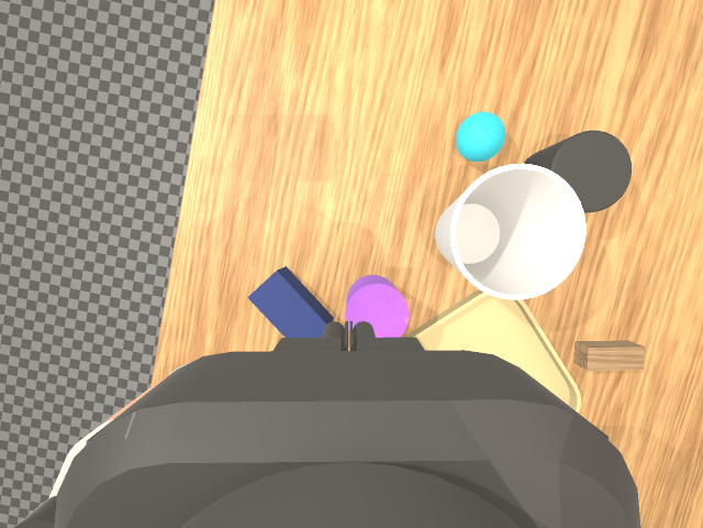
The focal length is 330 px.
What depth would a depth sensor at the camera report for the spot at pixel x=55, y=254 (centimeters)? A rough figure will do.

I'd say 116 cm.

What depth would a depth sensor at the camera report for the cup at x=514, y=231 (centimeters)? A rough figure will do.

I'd say 24 cm.

What depth would a depth sensor at the camera report for the ball at x=480, y=136 (centimeters)? A rough figure will do.

I'd say 22 cm.

What depth would a depth sensor at the camera report for the cylinder at x=378, y=306 (centimeters)? A rough figure will do.

I'd say 21 cm.

